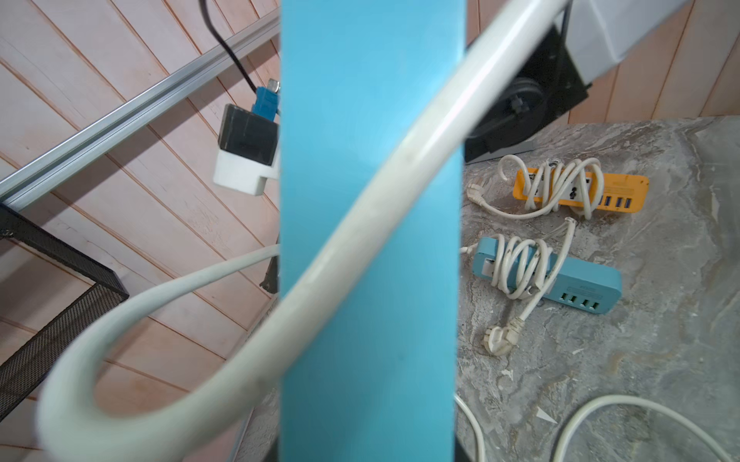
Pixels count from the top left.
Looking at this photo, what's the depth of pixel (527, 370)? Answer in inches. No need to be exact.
12 inches
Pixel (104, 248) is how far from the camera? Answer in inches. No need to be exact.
14 inches
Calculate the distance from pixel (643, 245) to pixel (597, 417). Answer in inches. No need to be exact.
9 inches
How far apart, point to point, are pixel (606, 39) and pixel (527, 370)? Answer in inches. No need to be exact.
12 inches
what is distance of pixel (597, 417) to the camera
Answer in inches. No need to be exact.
10 inches
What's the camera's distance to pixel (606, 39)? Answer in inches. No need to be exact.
5 inches
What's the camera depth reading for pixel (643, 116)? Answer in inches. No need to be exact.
20 inches
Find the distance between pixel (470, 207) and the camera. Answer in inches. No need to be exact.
20 inches
